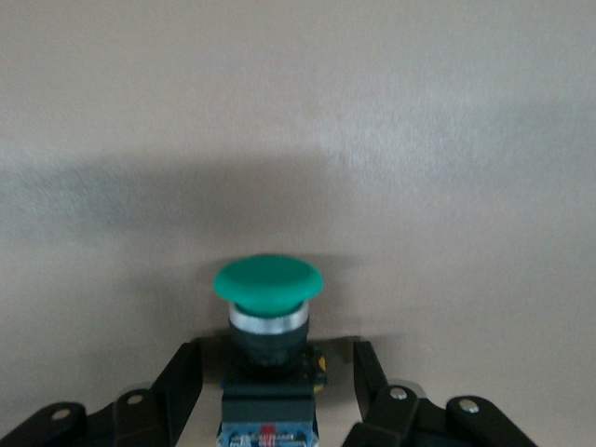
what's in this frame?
A green mushroom-head push button with a silver collar and dark body sits between two black gripper fingers, against a plain greyish-beige surface.

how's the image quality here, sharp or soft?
A bit soft and dim

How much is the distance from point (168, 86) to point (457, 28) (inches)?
4 inches

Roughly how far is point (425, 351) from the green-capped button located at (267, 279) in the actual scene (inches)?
3 inches

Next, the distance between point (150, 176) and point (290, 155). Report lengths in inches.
2 inches

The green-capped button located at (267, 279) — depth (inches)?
5 inches

